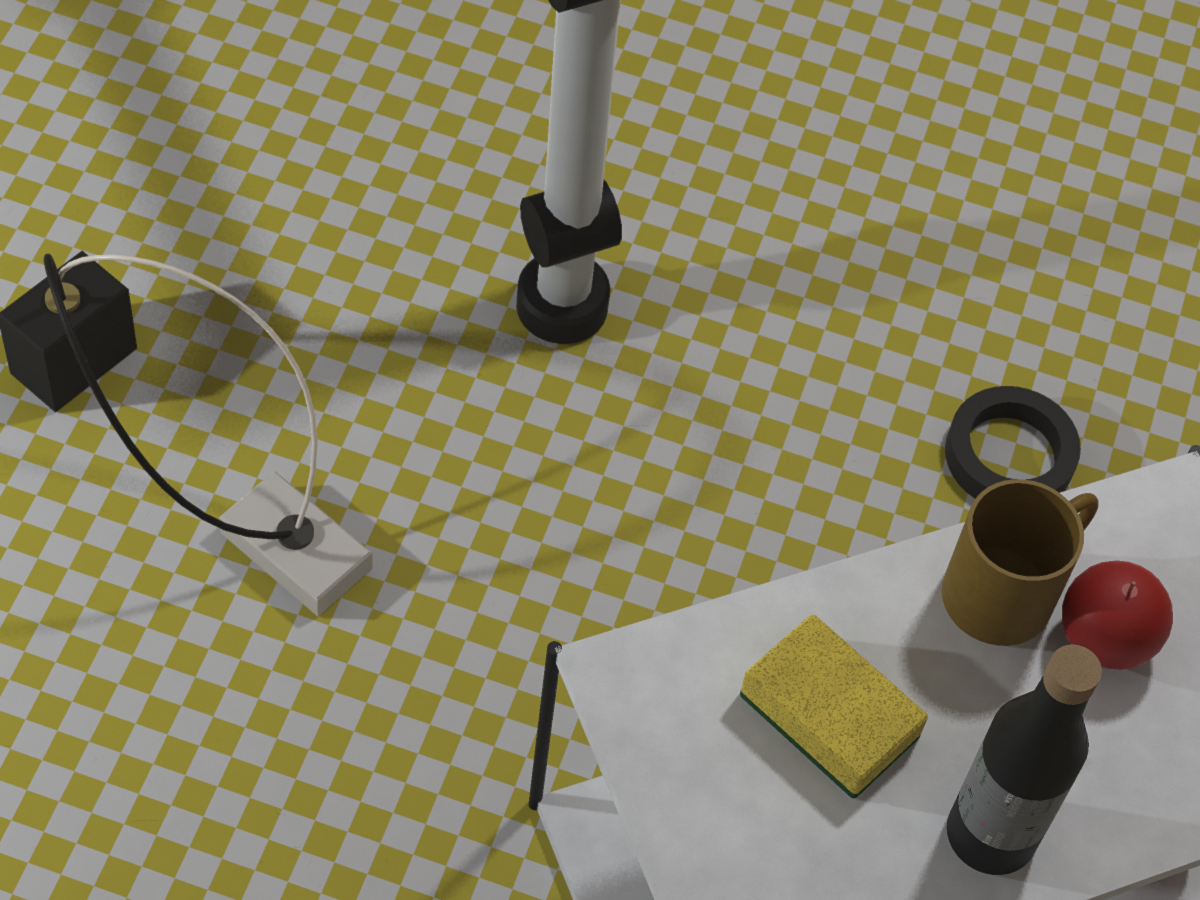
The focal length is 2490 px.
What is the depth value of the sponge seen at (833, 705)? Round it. Around 1.6 meters.
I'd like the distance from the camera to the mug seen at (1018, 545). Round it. I'd estimate 1.7 meters.
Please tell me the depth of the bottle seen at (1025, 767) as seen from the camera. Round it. 1.5 meters from the camera.
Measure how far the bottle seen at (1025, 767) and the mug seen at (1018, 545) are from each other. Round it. approx 0.3 meters
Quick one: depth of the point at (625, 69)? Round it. 2.3 meters from the camera.
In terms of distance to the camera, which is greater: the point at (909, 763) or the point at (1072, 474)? The point at (1072, 474), it's more distant.
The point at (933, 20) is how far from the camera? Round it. Estimated at 2.3 meters.
